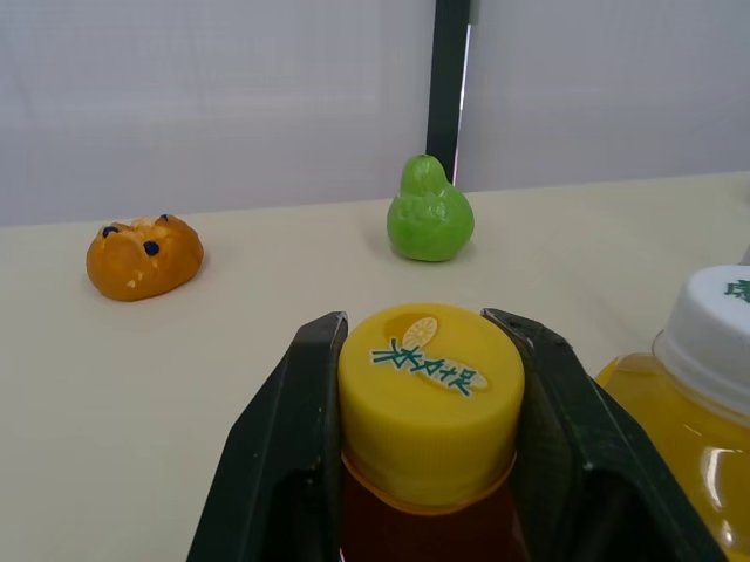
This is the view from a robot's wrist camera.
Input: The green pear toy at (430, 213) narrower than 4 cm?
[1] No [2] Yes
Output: [1]
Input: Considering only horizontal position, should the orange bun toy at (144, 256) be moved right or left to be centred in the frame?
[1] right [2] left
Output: [1]
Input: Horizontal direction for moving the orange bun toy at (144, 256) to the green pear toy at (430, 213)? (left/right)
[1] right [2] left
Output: [1]
